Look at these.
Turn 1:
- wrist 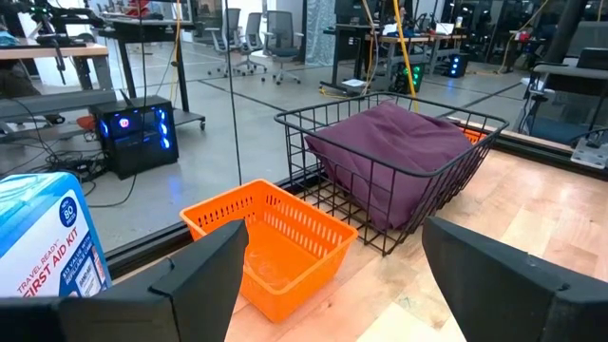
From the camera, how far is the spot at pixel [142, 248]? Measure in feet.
Around 1.1 feet

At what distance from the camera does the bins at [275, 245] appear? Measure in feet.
Around 1.2 feet

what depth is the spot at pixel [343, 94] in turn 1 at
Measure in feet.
Around 12.1 feet

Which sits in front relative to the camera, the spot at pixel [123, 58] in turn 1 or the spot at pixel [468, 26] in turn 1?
The spot at pixel [123, 58] in turn 1

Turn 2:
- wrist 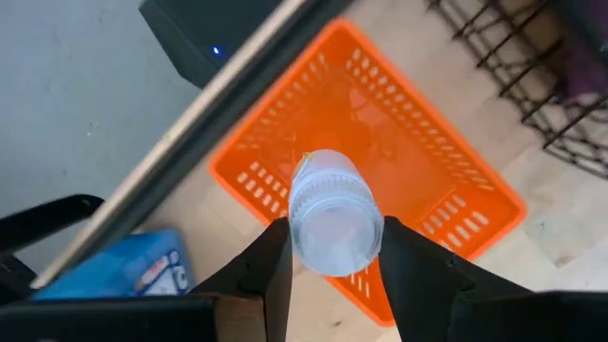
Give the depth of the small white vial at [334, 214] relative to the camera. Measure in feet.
Around 0.3 feet

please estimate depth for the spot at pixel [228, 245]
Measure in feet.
Around 0.8 feet

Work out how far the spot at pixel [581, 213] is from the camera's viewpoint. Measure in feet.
Around 0.7 feet

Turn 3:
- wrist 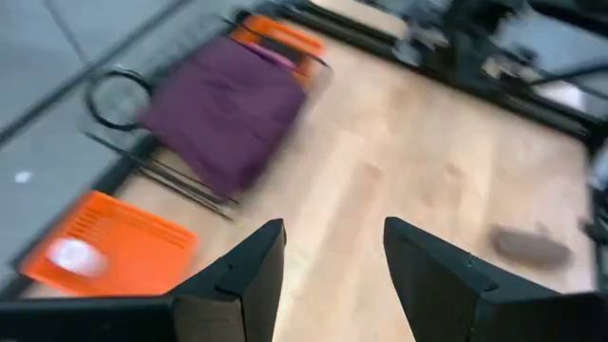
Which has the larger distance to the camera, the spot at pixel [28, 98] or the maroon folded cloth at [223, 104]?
The spot at pixel [28, 98]

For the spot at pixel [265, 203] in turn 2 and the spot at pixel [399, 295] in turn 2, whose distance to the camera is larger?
The spot at pixel [265, 203] in turn 2

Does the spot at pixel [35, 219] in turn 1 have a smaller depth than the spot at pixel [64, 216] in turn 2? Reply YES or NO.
YES

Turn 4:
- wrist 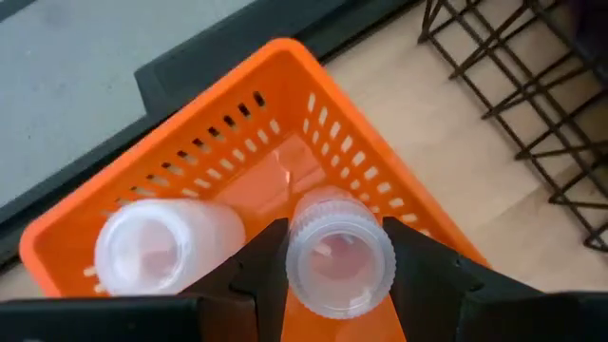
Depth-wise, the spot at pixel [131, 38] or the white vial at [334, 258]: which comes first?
The white vial at [334, 258]

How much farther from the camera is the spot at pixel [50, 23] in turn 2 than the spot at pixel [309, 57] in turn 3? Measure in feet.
0.9 feet

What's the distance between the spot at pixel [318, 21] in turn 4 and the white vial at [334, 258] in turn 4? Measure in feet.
Around 0.4 feet

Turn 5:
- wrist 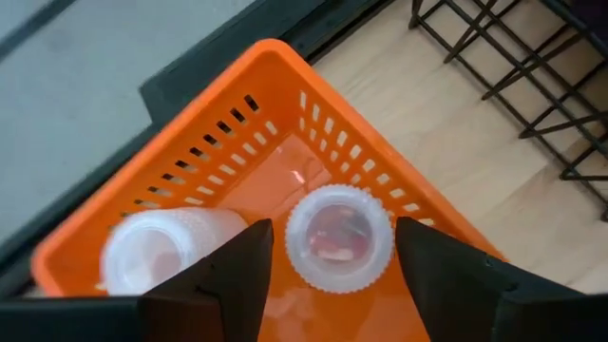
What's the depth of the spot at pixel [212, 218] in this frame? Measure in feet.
Around 0.4 feet

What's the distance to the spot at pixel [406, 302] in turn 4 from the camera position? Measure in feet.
Around 0.3 feet

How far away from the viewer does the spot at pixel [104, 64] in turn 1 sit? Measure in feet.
Around 6.3 feet

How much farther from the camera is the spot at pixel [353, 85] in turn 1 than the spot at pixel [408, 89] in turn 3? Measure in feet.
9.7 feet

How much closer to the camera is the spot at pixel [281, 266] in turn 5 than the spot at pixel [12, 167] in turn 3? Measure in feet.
3.6 feet

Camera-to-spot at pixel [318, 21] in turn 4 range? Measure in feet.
Around 0.5 feet

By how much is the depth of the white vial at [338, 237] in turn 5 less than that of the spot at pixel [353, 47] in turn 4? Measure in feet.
0.2 feet

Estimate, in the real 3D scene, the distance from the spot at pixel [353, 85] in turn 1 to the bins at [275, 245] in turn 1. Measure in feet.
Around 11.5 feet

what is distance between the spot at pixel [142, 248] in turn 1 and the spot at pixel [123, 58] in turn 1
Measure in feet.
Around 8.1 feet

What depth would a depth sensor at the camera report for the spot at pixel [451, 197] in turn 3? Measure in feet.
Around 1.8 feet

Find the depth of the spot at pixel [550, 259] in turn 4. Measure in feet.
Around 0.5 feet

